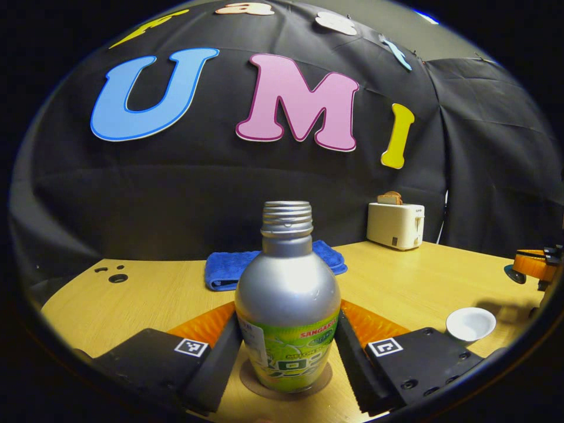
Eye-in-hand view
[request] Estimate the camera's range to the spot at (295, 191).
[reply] About 43.2 centimeters.
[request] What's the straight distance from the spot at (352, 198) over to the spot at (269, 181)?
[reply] About 23.1 centimeters.
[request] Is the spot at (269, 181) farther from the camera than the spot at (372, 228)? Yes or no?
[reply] No.
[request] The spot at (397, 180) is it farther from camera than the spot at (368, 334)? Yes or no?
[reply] Yes.
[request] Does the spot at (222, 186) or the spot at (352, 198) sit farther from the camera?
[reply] The spot at (352, 198).
